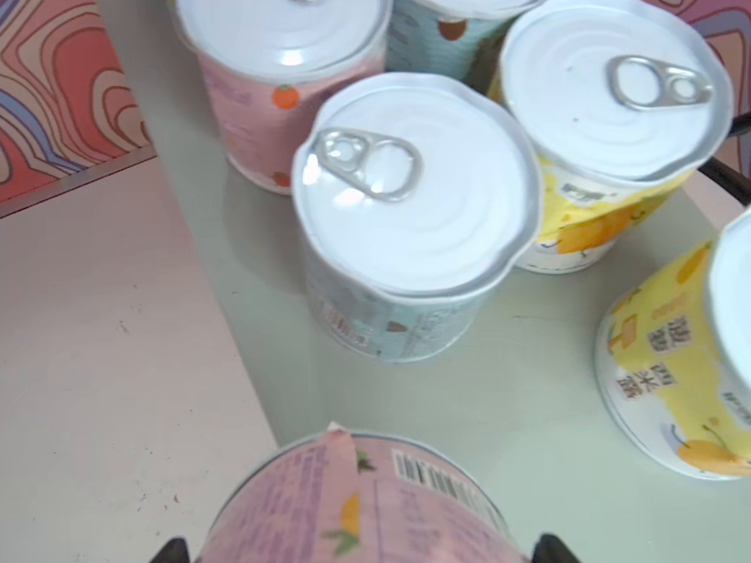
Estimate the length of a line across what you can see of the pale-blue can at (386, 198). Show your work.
True size ~ 7.1 cm
Edges: (308, 139), (499, 284)
Size in pixels = sqrt((499 - 308)**2 + (284 - 139)**2) = 240 px
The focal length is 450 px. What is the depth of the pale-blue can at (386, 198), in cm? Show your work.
Distance = focal length * true size / size in pixels = 450 * 7.1 / 240 = 13.3 cm
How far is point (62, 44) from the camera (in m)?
0.504
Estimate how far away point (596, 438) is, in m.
0.172
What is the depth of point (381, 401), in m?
0.176
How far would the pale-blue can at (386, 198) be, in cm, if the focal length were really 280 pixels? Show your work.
Distance = focal length * true size / size in pixels = 280 * 7.1 / 240 = 8.3 cm
